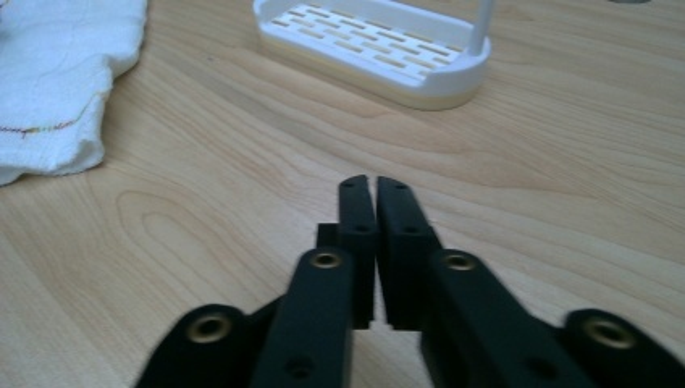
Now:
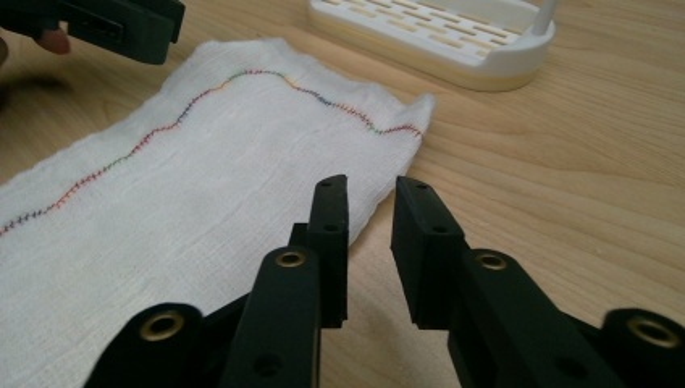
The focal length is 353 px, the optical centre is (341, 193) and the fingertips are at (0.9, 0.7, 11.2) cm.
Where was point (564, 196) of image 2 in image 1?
[497, 214]
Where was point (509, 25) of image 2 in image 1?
[451, 42]
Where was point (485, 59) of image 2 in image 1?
[426, 80]
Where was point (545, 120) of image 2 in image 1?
[483, 137]
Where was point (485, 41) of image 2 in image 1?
[428, 60]
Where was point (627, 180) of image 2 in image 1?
[556, 195]
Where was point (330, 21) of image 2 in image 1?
[280, 44]
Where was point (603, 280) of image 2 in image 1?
[528, 297]
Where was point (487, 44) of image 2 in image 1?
[429, 63]
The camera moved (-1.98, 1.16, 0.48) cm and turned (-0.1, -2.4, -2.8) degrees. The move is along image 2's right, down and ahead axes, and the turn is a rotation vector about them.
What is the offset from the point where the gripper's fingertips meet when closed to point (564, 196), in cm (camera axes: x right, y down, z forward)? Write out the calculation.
In image 1: (497, 214)
Lens distortion: small
With the camera's turn undone = (497, 214) rotated by (0.1, 2.4, 2.8) degrees = (514, 222)
Disparity in x = 514 - 564 = -50 px
Pixels from centre = 514 - 341 = 173 px
Depth = (focal length × move right - pixels from centre × move ahead) / disparity = (353 × (-1.98) - 173 × 0.48) / (-50) = (-698.94 - 83.04) / (-50) = -781.98 / (-50) = 15.6 cm
Right of the camera = (x - centre x) × depth / focal length = (564 - 341) × 15.6 / 353 = 9.9 cm
Down from the camera = (y - centre y) × depth / focal length = (196 - 193) × 15.6 / 353 = 0.1 cm
Offset = (right, down, depth) - fingertips = (9.9, 0.1, 15.6) - (0.9, 0.7, 11.2) = (9.0, -0.6, 4.4) cm
Would the fingertips close on that exact spot? no
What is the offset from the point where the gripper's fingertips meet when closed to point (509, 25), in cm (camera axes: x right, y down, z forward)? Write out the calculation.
In image 1: (451, 42)
Lens distortion: small
With the camera's turn undone = (451, 42) rotated by (0.1, 2.4, 2.8) degrees = (475, 45)
Disparity in x = 475 - 509 = -34 px
Pixels from centre = 475 - 341 = 134 px
Depth = (focal length × move right - pixels from centre × move ahead) / disparity = (353 × (-1.98) - 134 × 0.48) / (-34) = (-698.94 - 64.32) / (-34) = -763.26 / (-34) = 22.4 cm
Right of the camera ≈ 10.8 cm
Down from the camera ≈ -10.8 cm
Offset = (right, down, depth) - fingertips = (10.8, -10.8, 22.4) - (0.9, 0.7, 11.2) = (9.9, -11.5, 11.2) cm
Would the fingertips close on that exact spot? no
